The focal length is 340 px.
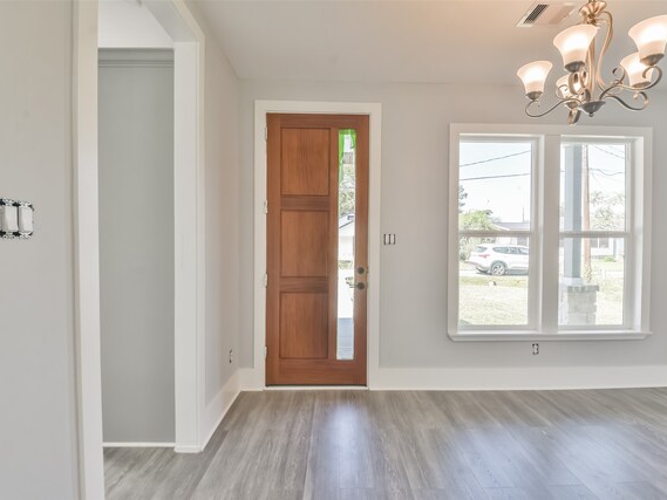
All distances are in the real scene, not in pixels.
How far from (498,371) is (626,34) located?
269 centimetres

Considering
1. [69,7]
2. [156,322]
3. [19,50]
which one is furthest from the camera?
[156,322]

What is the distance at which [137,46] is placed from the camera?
2.15m

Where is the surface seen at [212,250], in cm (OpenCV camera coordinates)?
(-81, 0, 234)

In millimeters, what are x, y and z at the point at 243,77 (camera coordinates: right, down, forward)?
(-780, -1496, 3009)

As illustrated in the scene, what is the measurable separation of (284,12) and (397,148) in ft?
4.54

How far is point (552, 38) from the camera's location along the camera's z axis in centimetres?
230

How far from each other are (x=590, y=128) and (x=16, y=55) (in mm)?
3839

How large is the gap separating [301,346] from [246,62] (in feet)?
7.92

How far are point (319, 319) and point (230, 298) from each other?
32.0 inches

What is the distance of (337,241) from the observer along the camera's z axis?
309 cm

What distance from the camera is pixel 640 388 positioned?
305cm

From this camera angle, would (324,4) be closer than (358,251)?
Yes

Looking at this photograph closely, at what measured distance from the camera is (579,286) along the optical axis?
10.4ft

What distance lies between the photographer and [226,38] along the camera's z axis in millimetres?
2410

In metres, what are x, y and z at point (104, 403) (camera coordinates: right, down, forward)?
(-1.45, 0.97, 2.23)

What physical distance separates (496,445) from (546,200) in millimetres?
2089

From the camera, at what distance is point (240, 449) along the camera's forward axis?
7.15 feet

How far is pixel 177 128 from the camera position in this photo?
2084 mm

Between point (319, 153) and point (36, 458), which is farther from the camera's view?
point (319, 153)

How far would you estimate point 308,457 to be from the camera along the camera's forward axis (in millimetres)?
2089

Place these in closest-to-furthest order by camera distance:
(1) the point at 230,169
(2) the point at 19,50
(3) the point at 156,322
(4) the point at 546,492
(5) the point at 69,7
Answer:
(2) the point at 19,50
(5) the point at 69,7
(4) the point at 546,492
(3) the point at 156,322
(1) the point at 230,169

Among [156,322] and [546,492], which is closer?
[546,492]
